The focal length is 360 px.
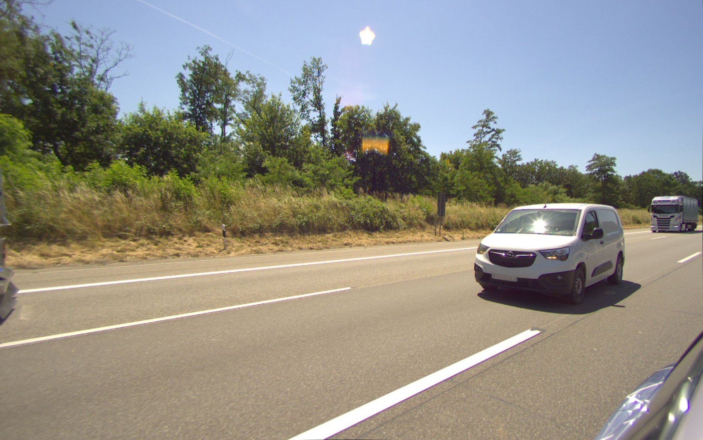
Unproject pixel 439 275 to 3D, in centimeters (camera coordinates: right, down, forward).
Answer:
(233, 144, 910)

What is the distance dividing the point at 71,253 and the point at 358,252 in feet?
31.9

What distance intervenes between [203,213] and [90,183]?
459 centimetres

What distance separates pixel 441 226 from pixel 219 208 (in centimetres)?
1589

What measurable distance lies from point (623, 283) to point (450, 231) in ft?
56.6

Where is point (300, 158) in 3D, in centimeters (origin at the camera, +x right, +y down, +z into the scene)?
(-429, -507, 3328)

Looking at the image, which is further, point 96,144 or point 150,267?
point 96,144

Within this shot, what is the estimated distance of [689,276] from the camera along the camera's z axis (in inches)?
358

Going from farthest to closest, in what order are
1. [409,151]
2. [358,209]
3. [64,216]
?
[409,151] → [358,209] → [64,216]

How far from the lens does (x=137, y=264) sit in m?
11.2

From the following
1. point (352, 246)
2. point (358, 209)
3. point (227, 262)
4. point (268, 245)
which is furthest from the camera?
point (358, 209)

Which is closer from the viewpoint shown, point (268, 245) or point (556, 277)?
point (556, 277)

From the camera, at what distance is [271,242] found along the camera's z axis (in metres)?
16.1

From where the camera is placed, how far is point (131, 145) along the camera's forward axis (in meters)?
22.9

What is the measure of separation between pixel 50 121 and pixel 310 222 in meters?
17.5

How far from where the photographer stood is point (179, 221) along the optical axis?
1474 cm

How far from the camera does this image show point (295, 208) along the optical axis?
61.9 ft

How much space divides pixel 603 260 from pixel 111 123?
2750 centimetres

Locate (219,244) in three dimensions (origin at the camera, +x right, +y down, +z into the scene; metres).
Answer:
(-5.08, 1.07, 14.47)

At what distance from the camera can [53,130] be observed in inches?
817

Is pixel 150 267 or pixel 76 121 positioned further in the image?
pixel 76 121

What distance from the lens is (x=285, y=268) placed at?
1042cm

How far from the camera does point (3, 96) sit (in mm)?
6346
